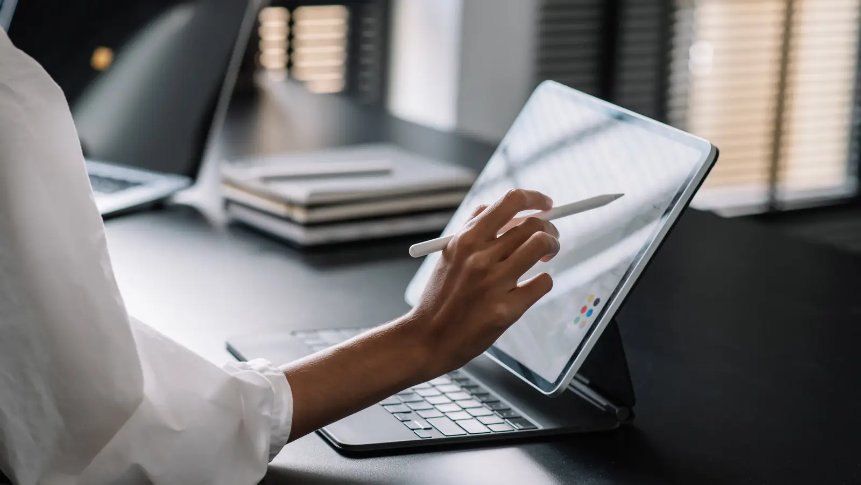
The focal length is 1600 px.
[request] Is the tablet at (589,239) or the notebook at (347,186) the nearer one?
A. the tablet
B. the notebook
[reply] A. the tablet
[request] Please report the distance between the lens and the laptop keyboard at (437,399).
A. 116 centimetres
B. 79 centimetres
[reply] A. 116 centimetres
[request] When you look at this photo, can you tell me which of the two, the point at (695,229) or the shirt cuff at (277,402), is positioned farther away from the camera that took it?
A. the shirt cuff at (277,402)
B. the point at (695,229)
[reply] B. the point at (695,229)
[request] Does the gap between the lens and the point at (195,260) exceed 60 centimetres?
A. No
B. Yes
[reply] B. Yes
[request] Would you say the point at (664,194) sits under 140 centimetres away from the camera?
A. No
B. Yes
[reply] B. Yes
